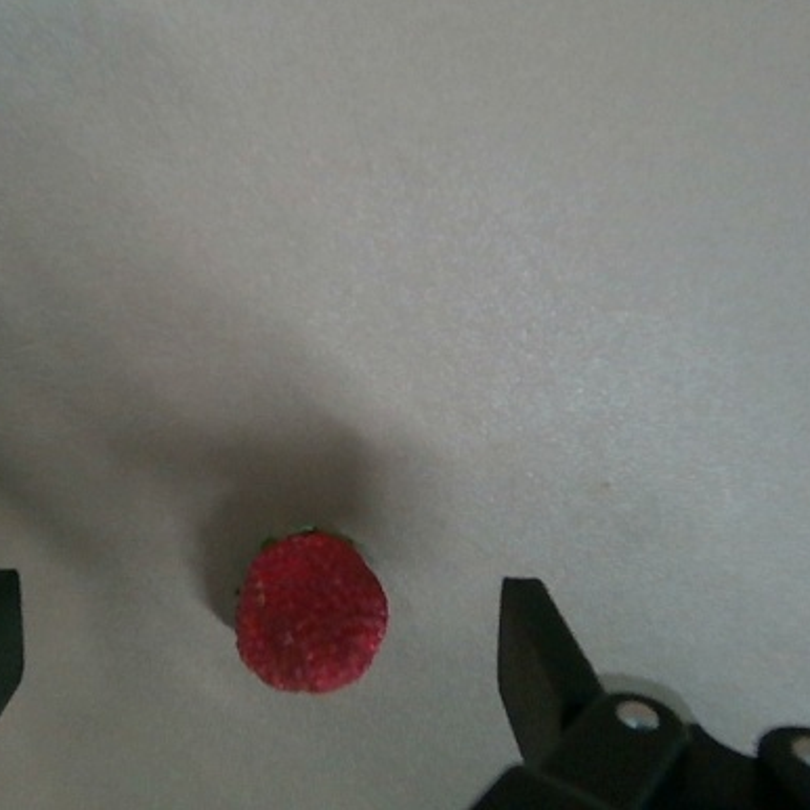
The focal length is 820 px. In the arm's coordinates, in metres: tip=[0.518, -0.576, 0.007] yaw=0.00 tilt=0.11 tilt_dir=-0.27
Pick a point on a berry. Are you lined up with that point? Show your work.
Berry: at (311, 611)
Spot straight below the gripper: (262, 622)
Error right in the picture ≈ 0.009 m
Error up in the picture ≈ 0.008 m
Picture right, in the arm's axes = (cos(yaw), sin(yaw)) = (cos(0.00), sin(0.00)) = (1.000, 0.000)
Picture up, in the arm's axes = (-sin(yaw), cos(yaw)) = (0.000, 1.000)
Move = error right × picture right + error up × picture up = 0.009 × (1.000, 0.000) + 0.008 × (0.000, 1.000) = (0.009, 0.008) m
Goal = tip + move = (0.518, -0.576) + (0.009, 0.008) = (0.527, -0.568) m
Distance to move = √(0.009² + 0.008²) = 0.012 m
Lined up (within 0.02 m)? 0.012 < 0.02, so yes
